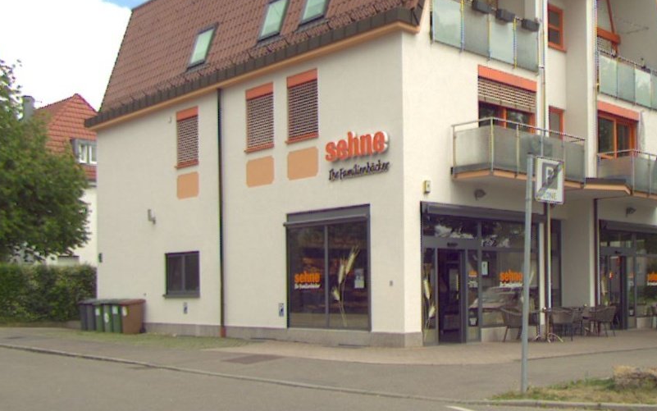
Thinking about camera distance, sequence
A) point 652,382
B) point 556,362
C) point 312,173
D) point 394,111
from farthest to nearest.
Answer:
point 312,173
point 394,111
point 556,362
point 652,382

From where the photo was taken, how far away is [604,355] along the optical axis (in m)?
14.9

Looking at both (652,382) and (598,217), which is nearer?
(652,382)

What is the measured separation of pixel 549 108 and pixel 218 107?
8.94m

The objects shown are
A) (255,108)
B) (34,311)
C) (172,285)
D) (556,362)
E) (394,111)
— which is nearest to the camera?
(556,362)

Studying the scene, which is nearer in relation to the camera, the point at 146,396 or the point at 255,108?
the point at 146,396

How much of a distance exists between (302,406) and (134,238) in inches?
682

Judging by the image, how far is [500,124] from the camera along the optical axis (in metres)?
18.0

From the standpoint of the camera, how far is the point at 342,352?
16181mm

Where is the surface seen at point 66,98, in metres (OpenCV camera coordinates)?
(-14.02, -5.45, 44.77)

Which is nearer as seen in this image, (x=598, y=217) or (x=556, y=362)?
(x=556, y=362)

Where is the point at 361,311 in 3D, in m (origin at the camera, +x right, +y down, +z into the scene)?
(0.85, 2.65, 21.09)

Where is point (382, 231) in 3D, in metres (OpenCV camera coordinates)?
(1.20, 0.56, 17.96)

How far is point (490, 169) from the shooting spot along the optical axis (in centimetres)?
1784

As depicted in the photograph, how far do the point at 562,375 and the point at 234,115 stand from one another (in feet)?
41.9

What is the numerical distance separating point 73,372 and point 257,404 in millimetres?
5417

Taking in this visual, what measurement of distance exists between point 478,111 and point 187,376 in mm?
9460

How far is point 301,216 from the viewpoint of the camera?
20010mm

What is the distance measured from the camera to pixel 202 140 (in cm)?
2355

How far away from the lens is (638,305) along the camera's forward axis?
23953mm

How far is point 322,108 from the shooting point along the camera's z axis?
19626mm

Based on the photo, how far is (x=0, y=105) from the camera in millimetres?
32400

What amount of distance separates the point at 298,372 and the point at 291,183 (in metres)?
7.46
